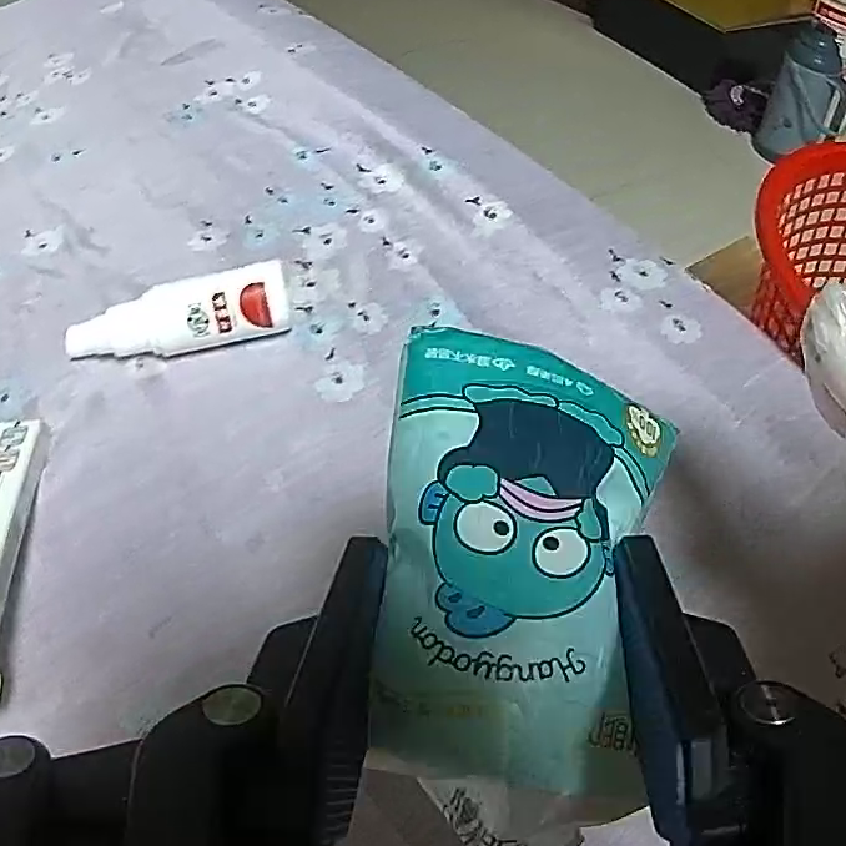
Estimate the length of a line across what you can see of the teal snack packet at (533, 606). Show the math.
True size ≈ 3.2 cm
Edge pixels: (382, 592), (617, 614)
Size in pixels = sqrt((617 - 382)^2 + (614 - 592)^2) = 236 px
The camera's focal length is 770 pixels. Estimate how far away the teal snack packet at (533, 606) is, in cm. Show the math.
Distance = focal length * true size / size in pixels = 770 * 3.2 / 236 = 10.4 cm
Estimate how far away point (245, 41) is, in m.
0.494
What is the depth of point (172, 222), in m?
0.359
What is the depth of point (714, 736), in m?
0.073
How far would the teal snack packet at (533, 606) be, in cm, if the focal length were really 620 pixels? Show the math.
Distance = focal length * true size / size in pixels = 620 * 3.2 / 236 = 8.4 cm
